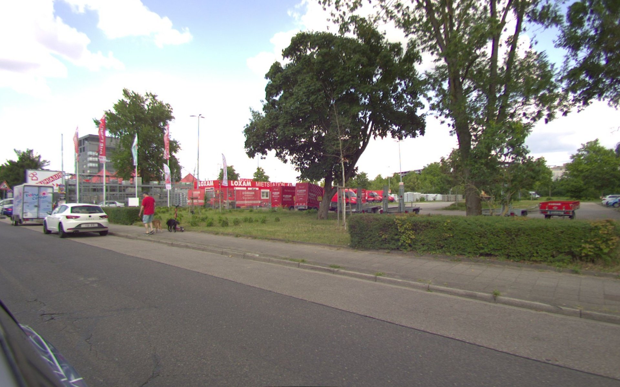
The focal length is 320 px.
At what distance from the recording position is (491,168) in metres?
10.9

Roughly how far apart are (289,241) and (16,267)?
276 inches

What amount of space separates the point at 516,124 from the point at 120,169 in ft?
213

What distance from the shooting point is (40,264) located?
25.4 feet

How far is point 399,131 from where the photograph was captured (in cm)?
2088

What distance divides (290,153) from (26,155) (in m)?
56.7

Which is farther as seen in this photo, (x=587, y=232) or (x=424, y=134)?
(x=424, y=134)

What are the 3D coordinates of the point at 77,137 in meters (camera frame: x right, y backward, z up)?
(-32.50, -45.87, 7.60)

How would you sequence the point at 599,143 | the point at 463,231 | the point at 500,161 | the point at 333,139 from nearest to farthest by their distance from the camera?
the point at 463,231 → the point at 500,161 → the point at 333,139 → the point at 599,143

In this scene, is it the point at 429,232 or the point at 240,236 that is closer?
the point at 429,232

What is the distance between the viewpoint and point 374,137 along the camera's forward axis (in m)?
23.1

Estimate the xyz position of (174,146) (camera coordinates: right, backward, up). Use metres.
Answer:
(-25.44, -62.80, 8.70)

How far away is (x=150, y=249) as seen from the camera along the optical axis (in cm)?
1076

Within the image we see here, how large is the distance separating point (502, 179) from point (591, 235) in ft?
15.9

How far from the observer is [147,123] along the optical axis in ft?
218

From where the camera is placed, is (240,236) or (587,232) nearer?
(587,232)

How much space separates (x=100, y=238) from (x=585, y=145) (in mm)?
103222

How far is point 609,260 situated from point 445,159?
27009mm

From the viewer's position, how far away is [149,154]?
6347 centimetres

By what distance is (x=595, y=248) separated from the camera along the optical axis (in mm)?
6033

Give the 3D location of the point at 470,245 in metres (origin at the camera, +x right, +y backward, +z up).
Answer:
(3.74, -7.27, -1.16)

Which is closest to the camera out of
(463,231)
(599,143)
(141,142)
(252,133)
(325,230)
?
(463,231)

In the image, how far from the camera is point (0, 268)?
727 centimetres
